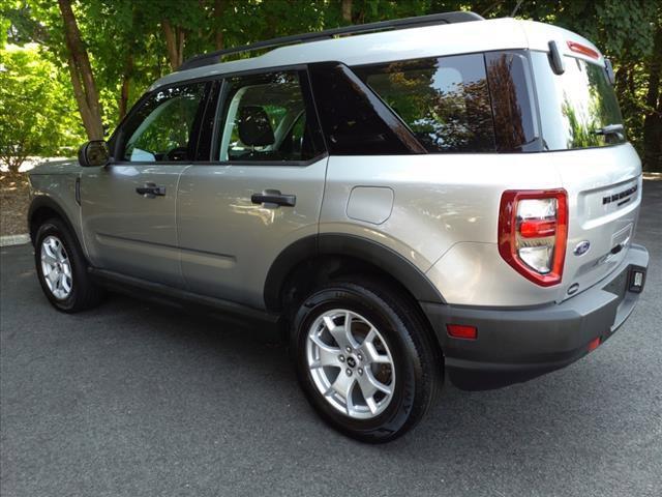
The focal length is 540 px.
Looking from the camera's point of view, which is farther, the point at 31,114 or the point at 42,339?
the point at 31,114

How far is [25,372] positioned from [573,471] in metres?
3.22

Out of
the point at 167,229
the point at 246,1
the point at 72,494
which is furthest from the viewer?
the point at 246,1

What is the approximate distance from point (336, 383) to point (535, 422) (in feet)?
3.42

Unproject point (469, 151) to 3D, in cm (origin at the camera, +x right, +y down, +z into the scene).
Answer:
(57, -40, 220)

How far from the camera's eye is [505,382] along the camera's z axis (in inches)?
89.4

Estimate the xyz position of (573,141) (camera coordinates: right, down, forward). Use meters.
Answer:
(1.02, -0.45, 2.26)

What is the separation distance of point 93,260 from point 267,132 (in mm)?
1975

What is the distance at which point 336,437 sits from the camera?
269 centimetres

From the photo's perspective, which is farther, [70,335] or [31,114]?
[31,114]

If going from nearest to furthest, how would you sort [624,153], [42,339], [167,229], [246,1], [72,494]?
[72,494], [624,153], [167,229], [42,339], [246,1]

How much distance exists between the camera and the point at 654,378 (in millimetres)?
3156

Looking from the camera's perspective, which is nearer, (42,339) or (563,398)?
(563,398)

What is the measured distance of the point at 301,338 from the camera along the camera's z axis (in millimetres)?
2777

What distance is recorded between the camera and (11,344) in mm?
3904

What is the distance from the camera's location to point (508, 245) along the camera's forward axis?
6.82ft

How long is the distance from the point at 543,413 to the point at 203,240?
2115mm

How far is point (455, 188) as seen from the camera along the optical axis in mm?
2162

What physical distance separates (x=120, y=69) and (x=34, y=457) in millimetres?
9378

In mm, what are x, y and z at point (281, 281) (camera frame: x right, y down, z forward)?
(-261, 173, 2852)

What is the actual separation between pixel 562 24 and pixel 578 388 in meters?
6.37

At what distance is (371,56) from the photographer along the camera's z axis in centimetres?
249

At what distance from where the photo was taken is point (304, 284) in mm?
2895
